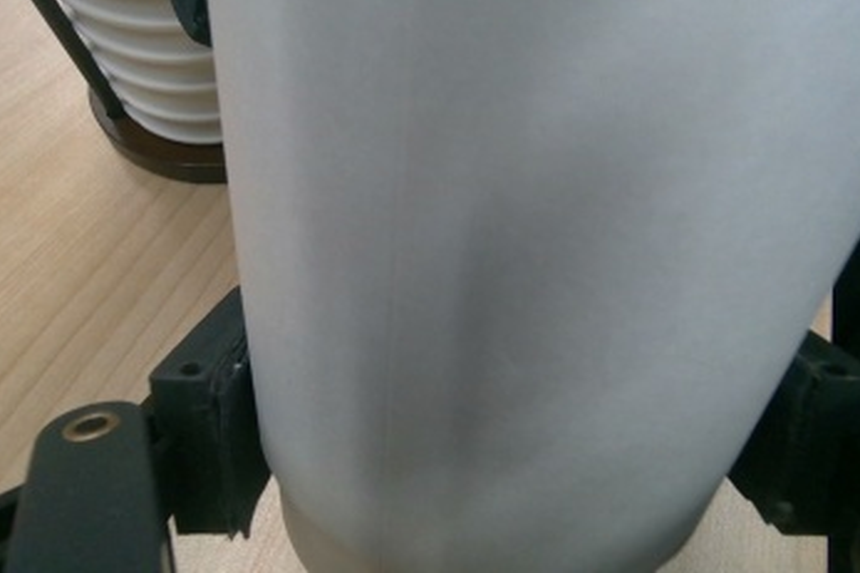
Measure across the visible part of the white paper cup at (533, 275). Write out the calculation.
True span ~ 6.4 cm
Edges: (241, 275), (836, 275)
Span in the image = 836 - 241 = 595 px
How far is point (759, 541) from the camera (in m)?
0.16
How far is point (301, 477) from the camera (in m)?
0.07
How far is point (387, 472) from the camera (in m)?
0.06
